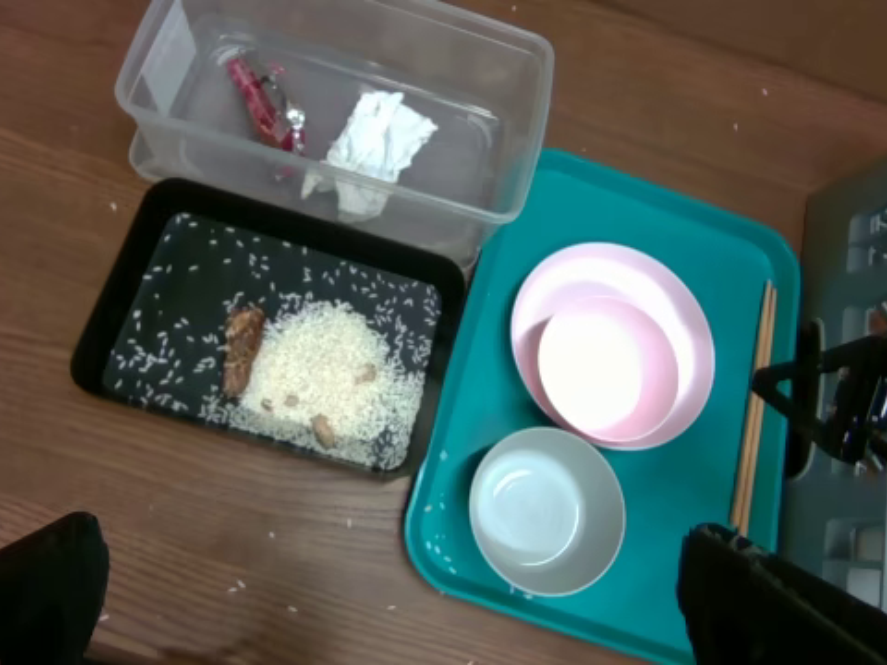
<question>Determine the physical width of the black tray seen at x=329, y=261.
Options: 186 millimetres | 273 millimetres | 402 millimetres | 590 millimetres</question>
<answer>186 millimetres</answer>
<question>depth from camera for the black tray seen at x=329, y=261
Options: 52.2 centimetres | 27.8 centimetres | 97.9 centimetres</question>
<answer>52.2 centimetres</answer>
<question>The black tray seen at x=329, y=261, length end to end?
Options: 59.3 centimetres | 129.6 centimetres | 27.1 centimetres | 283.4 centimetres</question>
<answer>27.1 centimetres</answer>
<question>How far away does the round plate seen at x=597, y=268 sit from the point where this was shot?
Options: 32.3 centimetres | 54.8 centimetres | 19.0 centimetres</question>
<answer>54.8 centimetres</answer>
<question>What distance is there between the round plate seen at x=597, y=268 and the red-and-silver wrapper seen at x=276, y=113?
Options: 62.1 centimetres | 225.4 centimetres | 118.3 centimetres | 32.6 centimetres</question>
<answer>32.6 centimetres</answer>
